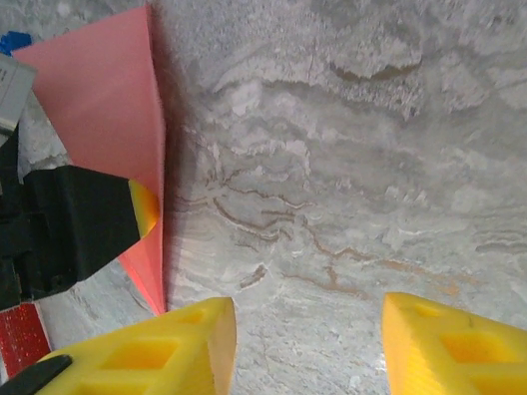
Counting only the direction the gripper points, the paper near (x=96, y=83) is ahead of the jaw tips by 21 centimeters.
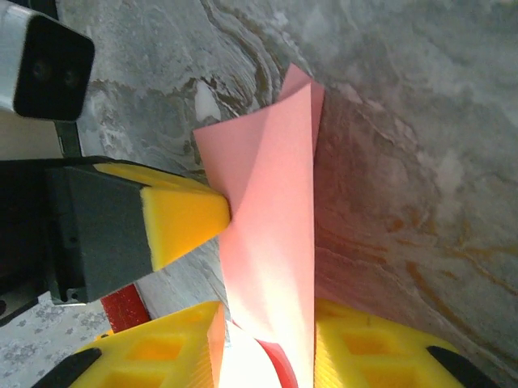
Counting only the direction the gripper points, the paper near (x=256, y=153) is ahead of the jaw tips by 5 centimeters.
